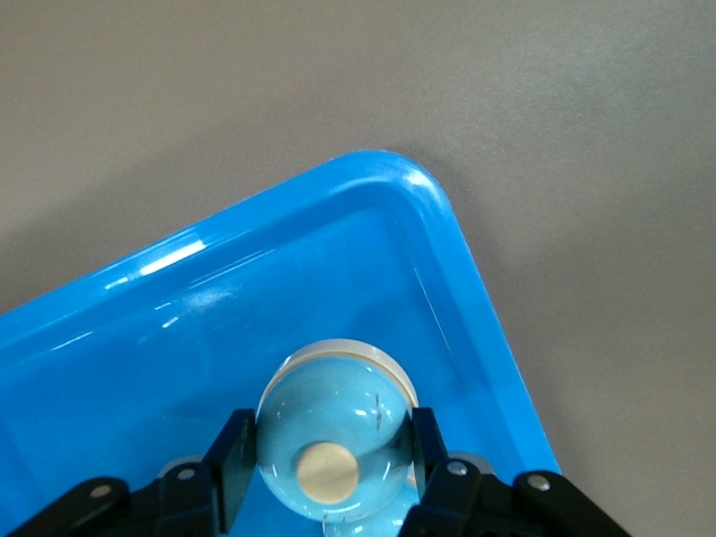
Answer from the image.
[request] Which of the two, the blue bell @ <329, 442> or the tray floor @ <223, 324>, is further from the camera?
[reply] tray floor
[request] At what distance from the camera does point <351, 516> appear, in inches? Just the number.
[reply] 5.6
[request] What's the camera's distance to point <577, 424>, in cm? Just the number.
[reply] 22.5
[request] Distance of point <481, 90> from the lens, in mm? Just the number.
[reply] 208
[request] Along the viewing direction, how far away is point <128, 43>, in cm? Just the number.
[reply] 21.5
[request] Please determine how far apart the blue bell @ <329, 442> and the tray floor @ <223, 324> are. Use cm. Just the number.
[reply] 11.4
